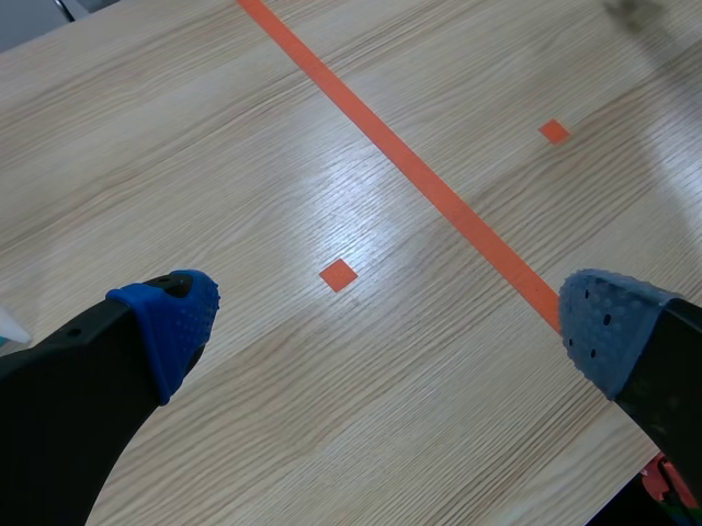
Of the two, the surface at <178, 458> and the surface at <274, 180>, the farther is the surface at <274, 180>.
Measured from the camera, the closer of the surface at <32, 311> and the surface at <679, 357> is the surface at <679, 357>.
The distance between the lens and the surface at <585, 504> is twenty-four centimetres.
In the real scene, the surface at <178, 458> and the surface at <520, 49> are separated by forty-three centimetres, point to point.
